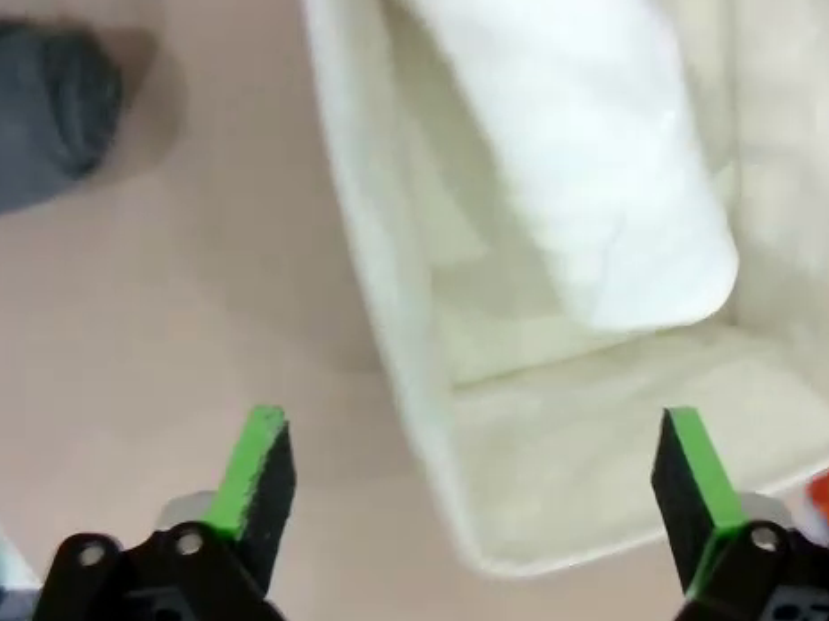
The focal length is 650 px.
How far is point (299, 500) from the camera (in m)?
0.361
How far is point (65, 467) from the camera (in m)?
0.324
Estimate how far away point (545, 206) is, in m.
0.251
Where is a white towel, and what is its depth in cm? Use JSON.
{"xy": [566, 93], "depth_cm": 22.2}
